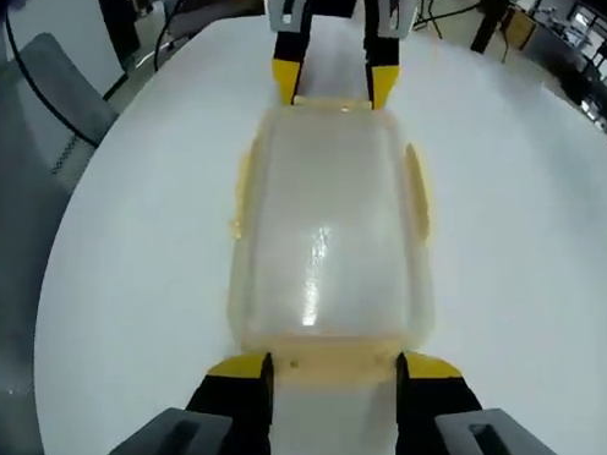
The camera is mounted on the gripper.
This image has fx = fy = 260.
If I'm looking through this camera, how far away is the spot at pixel (357, 219)? Give it in cm. A rough figure will do.
=> From the viewpoint of this photo, the spot at pixel (357, 219) is 16 cm away.
the depth at the spot at pixel (387, 230)? Give it in cm. A rough figure will do.
=> The camera depth at the spot at pixel (387, 230) is 15 cm.
What's the depth of the spot at pixel (113, 306) in this frame? Give it in cm. A rough figure will do.
=> The spot at pixel (113, 306) is at a depth of 13 cm.
Estimate how far from the lens the spot at pixel (118, 174) is. Give it in cm. A rough figure will do.
=> The spot at pixel (118, 174) is at a depth of 18 cm.
